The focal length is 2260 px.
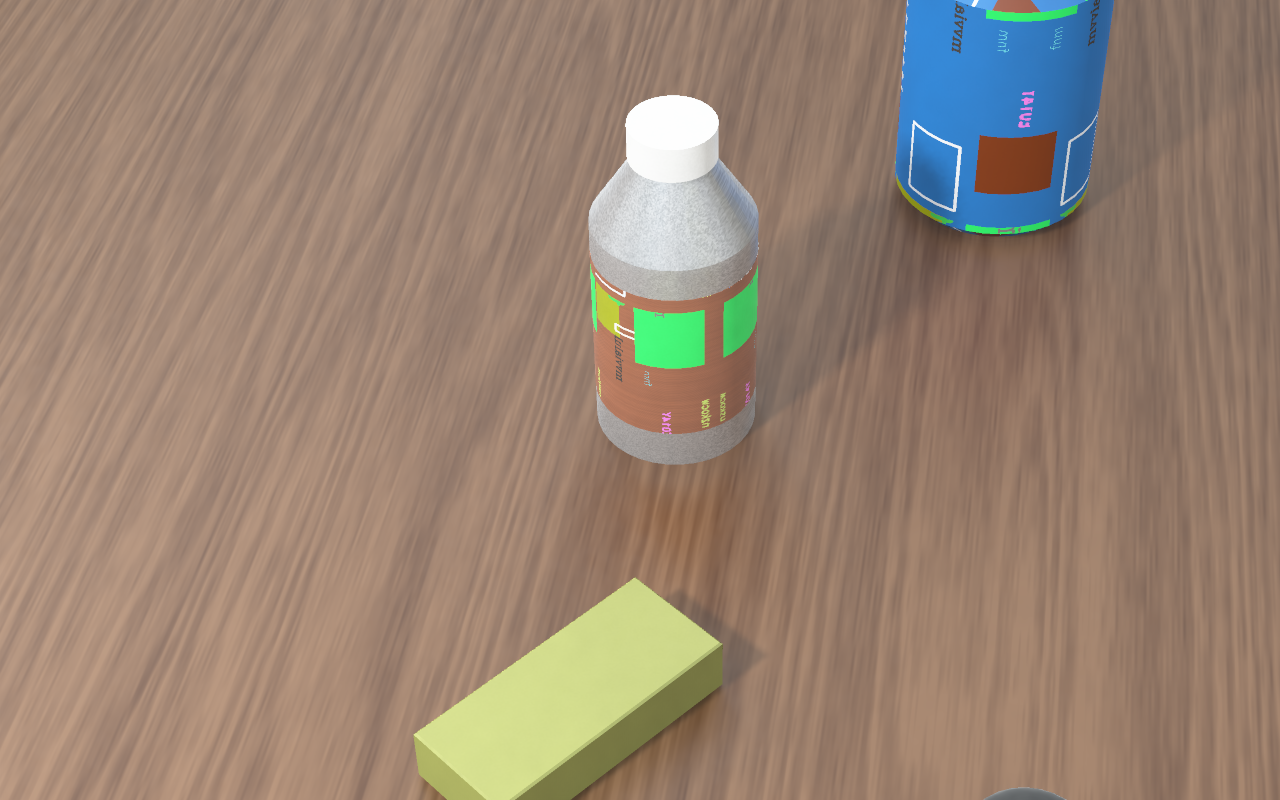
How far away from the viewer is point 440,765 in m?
0.679

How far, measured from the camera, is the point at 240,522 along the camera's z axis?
2.553 ft

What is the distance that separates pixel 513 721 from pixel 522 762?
0.016 metres

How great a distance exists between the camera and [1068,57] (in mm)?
825

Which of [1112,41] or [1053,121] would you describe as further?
[1112,41]

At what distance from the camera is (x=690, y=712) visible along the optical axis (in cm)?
71.2

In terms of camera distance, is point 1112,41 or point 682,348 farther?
point 1112,41

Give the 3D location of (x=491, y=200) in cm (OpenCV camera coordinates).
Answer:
(-6.0, -8.0, 90.8)

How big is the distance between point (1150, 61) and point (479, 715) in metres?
0.458

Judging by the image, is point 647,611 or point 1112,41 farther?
point 1112,41

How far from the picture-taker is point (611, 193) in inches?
29.33

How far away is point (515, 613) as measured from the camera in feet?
2.443

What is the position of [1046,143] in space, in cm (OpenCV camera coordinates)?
(15.3, -9.6, 84.9)

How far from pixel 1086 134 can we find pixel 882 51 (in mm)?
143

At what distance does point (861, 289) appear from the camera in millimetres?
862

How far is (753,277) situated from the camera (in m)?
0.760

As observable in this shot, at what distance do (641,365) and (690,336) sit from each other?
0.073ft

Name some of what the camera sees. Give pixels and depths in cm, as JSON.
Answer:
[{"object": "bottle", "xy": [674, 290], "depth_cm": 74.0}]
